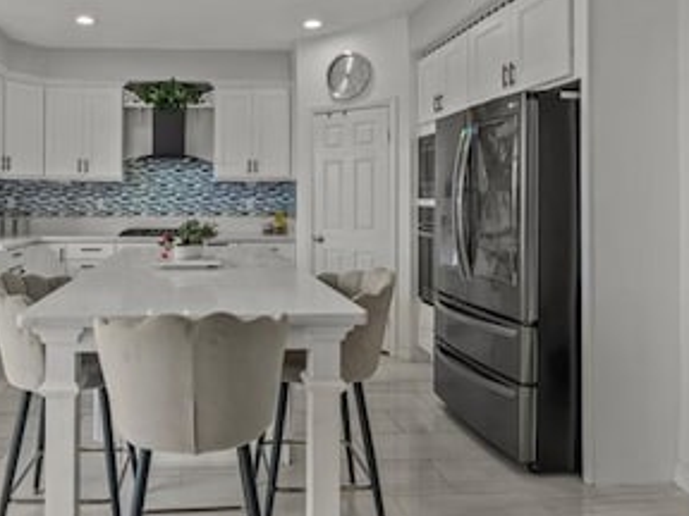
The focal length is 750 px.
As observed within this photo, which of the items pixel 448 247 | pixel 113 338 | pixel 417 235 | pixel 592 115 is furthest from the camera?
pixel 417 235

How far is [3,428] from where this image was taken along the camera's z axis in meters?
3.73

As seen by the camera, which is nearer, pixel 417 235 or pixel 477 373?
pixel 477 373

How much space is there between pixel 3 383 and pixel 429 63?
11.7ft

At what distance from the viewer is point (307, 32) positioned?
578cm

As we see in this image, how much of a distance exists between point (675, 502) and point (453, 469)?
84cm

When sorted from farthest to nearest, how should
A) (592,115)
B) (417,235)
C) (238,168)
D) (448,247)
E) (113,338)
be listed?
(238,168) > (417,235) > (448,247) > (592,115) > (113,338)

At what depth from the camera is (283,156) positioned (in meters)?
6.77

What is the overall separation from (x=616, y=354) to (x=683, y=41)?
4.35 ft

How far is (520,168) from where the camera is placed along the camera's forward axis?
3435 millimetres

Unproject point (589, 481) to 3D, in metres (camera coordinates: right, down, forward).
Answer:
(0.99, 0.92, 3.45)

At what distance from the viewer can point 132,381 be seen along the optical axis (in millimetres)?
1902

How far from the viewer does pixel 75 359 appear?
7.09 ft

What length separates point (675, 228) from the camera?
11.1 ft

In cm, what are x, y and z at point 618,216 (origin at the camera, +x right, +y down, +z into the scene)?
(111, -19, 334)

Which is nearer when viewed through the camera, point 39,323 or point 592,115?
point 39,323

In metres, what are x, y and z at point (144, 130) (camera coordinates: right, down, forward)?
(-1.85, -1.19, 6.65)

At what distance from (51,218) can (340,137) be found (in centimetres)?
285

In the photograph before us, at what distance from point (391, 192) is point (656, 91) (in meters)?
2.47

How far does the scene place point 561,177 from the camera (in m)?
3.40

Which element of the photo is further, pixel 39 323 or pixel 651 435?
pixel 651 435

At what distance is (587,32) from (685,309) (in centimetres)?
121

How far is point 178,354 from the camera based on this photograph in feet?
6.14
